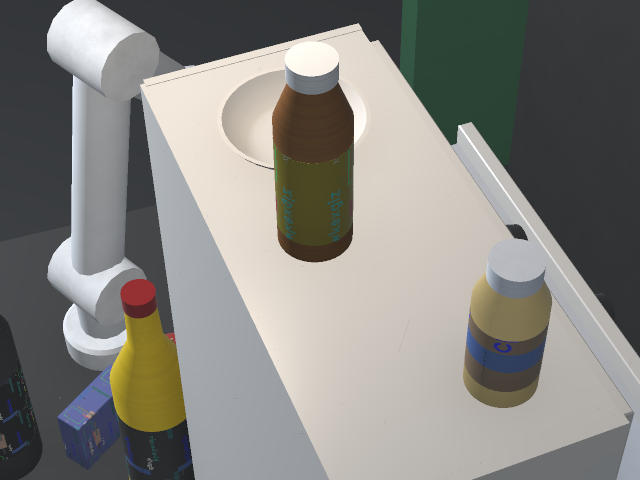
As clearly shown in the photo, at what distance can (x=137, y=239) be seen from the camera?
1615mm

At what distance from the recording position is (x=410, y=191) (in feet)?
2.888

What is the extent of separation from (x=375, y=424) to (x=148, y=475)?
0.591m

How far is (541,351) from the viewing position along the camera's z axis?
74.1cm

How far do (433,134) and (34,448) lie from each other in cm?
64.9

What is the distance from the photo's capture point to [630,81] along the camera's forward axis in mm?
1423

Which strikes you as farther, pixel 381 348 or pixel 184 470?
pixel 184 470

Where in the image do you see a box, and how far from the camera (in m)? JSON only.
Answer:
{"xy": [90, 422], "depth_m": 1.358}

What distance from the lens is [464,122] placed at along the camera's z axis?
271.8 centimetres

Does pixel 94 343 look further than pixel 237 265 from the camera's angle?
Yes

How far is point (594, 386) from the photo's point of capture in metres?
0.773

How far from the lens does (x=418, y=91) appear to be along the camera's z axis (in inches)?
103.01

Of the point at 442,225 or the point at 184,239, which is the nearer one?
the point at 442,225

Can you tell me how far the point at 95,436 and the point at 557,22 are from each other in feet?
2.276

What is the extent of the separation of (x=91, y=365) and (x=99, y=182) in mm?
244

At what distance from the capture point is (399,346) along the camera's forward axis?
79.4cm

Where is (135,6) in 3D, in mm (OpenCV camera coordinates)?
(-436, -552, 3233)

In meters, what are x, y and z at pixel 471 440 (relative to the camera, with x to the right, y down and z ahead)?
(0.083, 0.110, 0.749)
